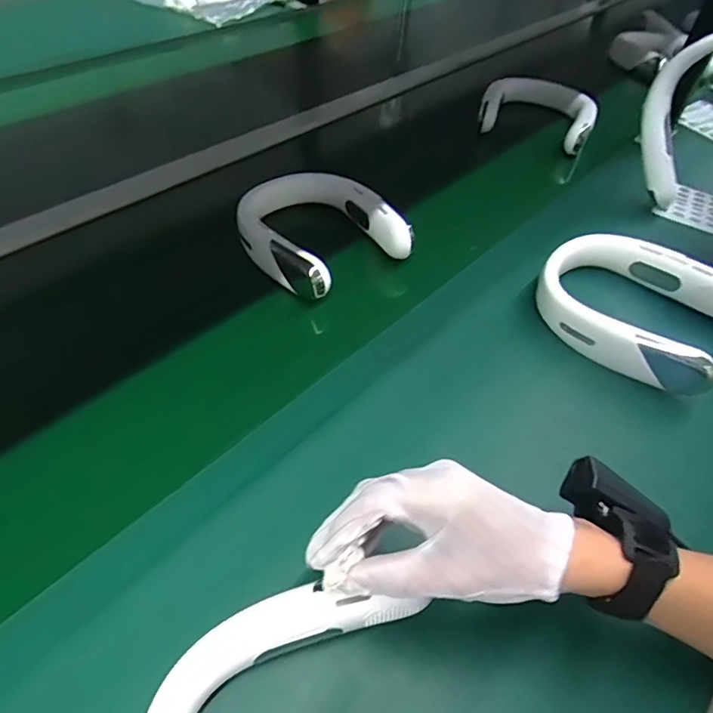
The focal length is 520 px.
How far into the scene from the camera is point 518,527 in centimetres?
29.8

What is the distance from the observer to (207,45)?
1168 mm

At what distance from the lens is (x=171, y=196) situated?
1.103 meters

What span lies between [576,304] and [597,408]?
134 mm

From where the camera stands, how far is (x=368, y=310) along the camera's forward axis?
27.55 inches

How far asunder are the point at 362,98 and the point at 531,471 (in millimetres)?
1062

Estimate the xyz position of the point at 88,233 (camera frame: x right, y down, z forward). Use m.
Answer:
(-0.564, -0.260, 1.089)

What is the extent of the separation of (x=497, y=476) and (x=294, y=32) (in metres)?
1.241

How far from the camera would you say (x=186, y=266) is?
1.167 meters

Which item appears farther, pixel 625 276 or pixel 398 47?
pixel 398 47

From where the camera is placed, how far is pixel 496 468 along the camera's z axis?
2.293 feet

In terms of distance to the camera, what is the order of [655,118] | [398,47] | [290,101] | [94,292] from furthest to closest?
[398,47] → [290,101] → [94,292] → [655,118]

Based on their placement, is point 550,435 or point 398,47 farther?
point 398,47

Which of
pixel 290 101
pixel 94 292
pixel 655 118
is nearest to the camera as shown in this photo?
pixel 655 118

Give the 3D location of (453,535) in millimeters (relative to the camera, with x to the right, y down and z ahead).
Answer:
(56, 103, 297)

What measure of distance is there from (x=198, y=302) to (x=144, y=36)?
0.787m

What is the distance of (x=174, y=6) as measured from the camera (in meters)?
1.208

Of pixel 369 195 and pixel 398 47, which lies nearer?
pixel 369 195

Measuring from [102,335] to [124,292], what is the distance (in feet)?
0.375

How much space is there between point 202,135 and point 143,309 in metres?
0.487

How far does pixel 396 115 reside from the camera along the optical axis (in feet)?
6.729

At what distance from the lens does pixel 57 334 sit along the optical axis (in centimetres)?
113.6

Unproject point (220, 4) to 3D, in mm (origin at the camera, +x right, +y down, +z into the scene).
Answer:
(-324, -841, 1233)
